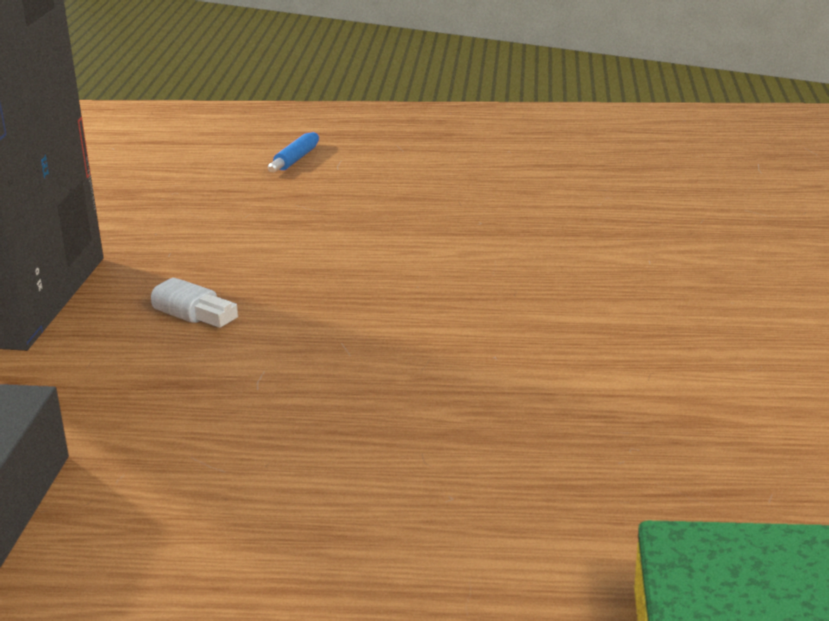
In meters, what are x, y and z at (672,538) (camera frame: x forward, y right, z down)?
(0.401, 0.079, 0.070)

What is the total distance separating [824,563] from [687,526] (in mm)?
41

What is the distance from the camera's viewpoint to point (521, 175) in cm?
72.7

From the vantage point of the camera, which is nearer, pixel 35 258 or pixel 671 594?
pixel 671 594

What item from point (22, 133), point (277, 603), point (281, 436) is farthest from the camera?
point (22, 133)

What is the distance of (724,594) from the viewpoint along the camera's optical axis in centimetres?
37.8

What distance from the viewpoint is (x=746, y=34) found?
3547 mm

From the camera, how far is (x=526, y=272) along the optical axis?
623mm

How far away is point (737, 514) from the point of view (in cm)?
45.5

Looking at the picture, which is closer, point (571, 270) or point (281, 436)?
point (281, 436)

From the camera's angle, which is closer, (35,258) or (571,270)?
(35,258)

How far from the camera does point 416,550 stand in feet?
1.451

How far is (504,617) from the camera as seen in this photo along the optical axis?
1.352 ft

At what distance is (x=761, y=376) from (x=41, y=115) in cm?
32.4

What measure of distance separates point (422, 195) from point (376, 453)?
0.243 metres

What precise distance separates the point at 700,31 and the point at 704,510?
10.922ft

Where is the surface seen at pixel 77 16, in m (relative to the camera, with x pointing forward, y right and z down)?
(4.269, -1.096, -0.956)

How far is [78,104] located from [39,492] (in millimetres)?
212

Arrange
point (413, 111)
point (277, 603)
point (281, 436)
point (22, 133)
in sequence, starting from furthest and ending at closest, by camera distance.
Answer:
point (413, 111), point (22, 133), point (281, 436), point (277, 603)

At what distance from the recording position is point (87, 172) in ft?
2.039

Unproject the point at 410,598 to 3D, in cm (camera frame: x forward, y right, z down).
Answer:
(42.1, -0.1, 9.2)

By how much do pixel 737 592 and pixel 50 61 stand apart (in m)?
0.372

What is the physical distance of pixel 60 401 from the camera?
53.2cm
